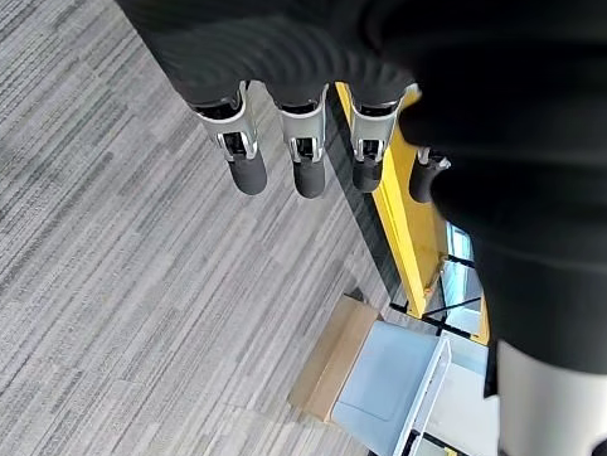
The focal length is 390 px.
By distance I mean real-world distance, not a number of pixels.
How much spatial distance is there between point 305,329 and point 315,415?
0.27 metres

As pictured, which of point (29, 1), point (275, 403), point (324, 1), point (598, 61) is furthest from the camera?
point (275, 403)

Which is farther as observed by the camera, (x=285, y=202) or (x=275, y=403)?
(x=275, y=403)

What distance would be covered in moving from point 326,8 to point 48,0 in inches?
24.65

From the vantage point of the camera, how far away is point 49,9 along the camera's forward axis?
1.809 ft

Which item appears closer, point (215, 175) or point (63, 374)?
point (63, 374)

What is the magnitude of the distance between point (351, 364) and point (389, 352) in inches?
5.03

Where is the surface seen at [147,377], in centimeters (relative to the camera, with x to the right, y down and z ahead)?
(-30.5, 29.5, 77.3)

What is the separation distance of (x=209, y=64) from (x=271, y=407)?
1204mm

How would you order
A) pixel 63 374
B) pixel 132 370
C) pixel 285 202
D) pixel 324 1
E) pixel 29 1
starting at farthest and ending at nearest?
1. pixel 285 202
2. pixel 132 370
3. pixel 63 374
4. pixel 29 1
5. pixel 324 1

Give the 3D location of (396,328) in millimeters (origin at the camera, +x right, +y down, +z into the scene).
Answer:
(302, 327, 1240)

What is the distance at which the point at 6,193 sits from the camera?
55.3 centimetres

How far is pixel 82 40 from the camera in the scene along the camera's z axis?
58.5cm

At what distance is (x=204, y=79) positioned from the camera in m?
0.10

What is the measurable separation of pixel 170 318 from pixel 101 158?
0.32 m

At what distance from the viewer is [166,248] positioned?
75.3cm

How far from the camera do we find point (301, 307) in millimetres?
1161

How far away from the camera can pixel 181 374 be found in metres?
0.84

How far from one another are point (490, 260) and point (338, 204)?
1124 mm

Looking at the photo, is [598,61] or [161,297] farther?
[161,297]

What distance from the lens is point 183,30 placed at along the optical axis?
0.264 ft

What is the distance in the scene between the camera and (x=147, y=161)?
2.264 ft

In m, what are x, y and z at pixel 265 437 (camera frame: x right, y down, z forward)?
(-0.119, 0.643, 1.157)
